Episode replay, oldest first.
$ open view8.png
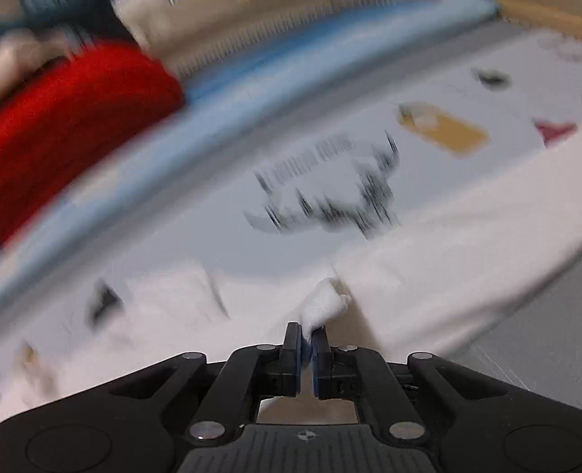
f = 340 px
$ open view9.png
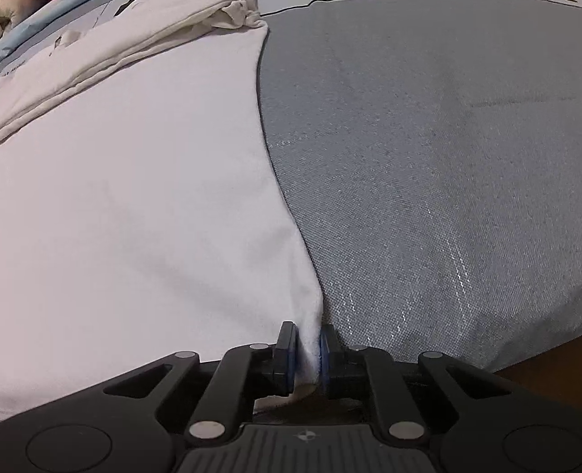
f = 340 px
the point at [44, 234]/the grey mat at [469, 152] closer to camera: The grey mat at [469, 152]
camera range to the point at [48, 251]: 23 centimetres
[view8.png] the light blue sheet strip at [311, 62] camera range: 58 centimetres
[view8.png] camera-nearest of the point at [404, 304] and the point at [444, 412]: The point at [444, 412]
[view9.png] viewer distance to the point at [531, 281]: 16 centimetres
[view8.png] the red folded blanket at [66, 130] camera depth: 53 centimetres
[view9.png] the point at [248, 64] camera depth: 27 centimetres
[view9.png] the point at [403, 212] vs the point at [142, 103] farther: The point at [142, 103]
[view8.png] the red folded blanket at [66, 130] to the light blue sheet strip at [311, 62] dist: 49 centimetres
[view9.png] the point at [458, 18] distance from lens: 27 centimetres
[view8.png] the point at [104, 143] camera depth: 60 centimetres
